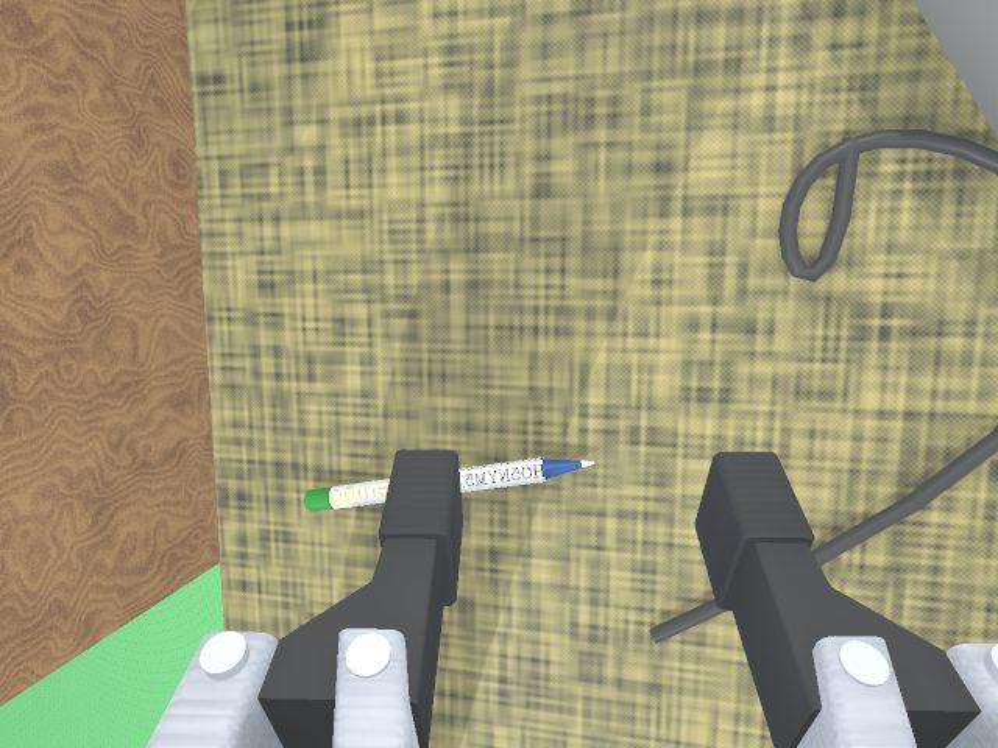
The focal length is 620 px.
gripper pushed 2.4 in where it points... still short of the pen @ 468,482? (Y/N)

Y.

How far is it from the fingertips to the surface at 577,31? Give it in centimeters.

The surface at 577,31 is located 21.1 cm from the end effector's fingertips.

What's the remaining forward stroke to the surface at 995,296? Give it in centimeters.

The along-axis distance from the fingertips to the surface at 995,296 works out to 13.3 cm.

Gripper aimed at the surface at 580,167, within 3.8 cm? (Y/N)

Y.

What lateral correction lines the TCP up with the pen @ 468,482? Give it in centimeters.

I need to move sideways to line up with the pen @ 468,482, and the move is 2.8 cm left.

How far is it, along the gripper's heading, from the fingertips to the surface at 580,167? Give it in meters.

Along the tool axis, the surface at 580,167 sits beyond the tool tip by 0.183 m.

